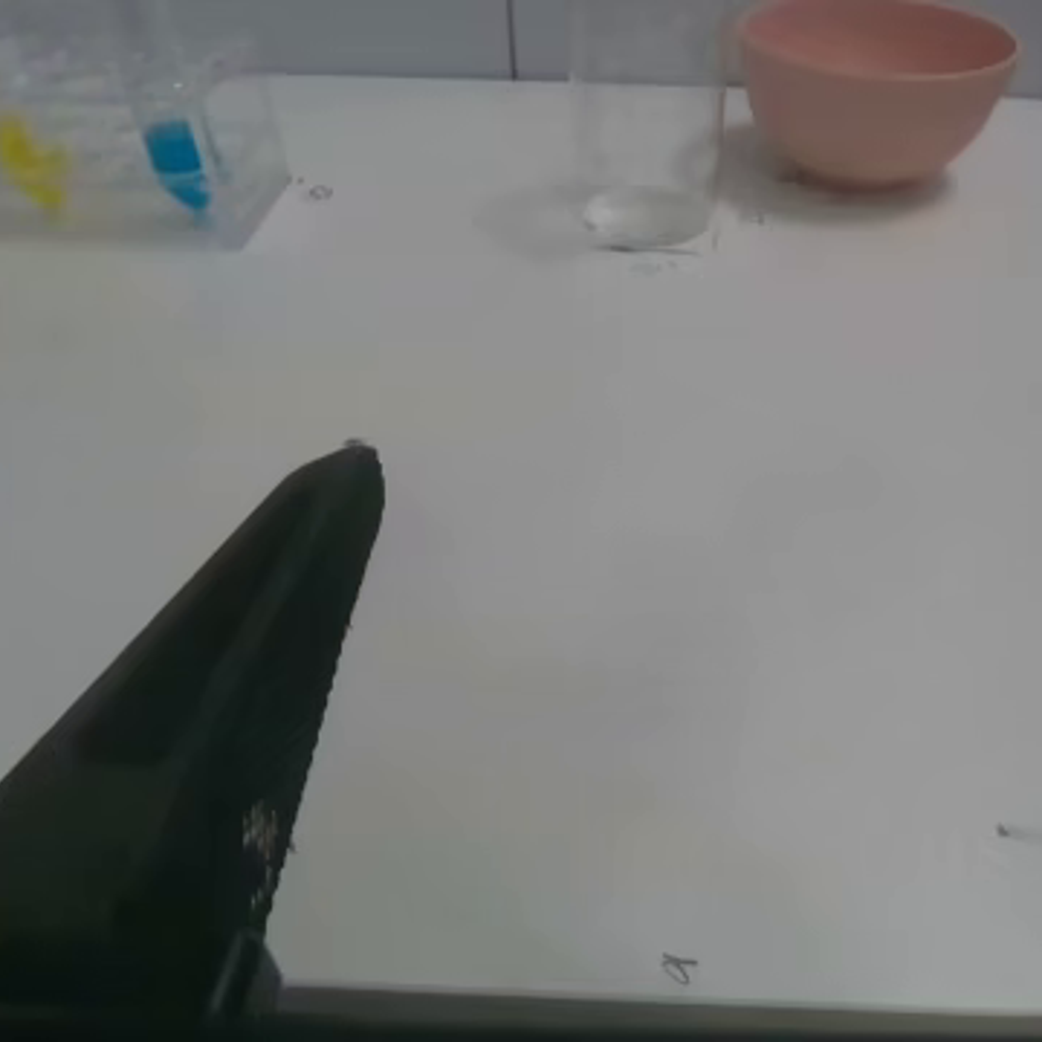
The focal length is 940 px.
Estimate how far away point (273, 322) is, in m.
0.411
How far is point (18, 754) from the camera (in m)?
0.250
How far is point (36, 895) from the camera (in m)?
0.065
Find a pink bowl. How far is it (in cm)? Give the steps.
Location: (840, 120)
Endpoints: (751, 94), (1000, 94)
Size in the image = 1000 - 751 = 249 px
Actual size: about 12.4 cm
Distance = focal length * actual size / size in the image = 940 * 12.4 / 249 = 46.8 cm
